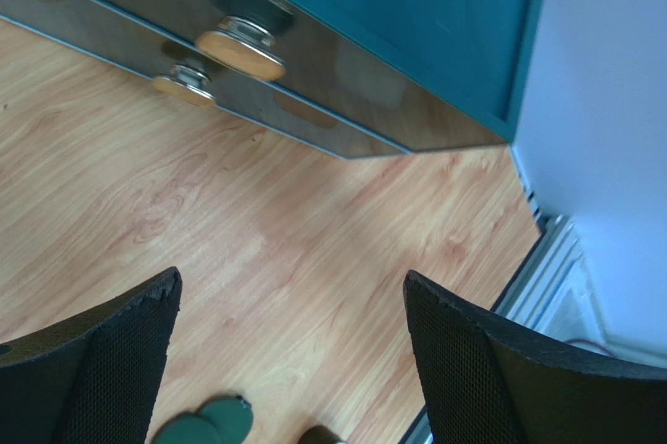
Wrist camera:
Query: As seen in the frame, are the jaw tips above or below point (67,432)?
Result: above
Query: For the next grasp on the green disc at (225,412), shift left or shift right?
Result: left
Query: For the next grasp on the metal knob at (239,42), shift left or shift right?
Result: left
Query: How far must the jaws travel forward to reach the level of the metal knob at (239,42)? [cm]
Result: 8.8 cm
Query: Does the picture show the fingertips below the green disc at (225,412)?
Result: no
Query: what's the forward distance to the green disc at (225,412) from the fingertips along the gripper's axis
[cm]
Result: 0.8 cm
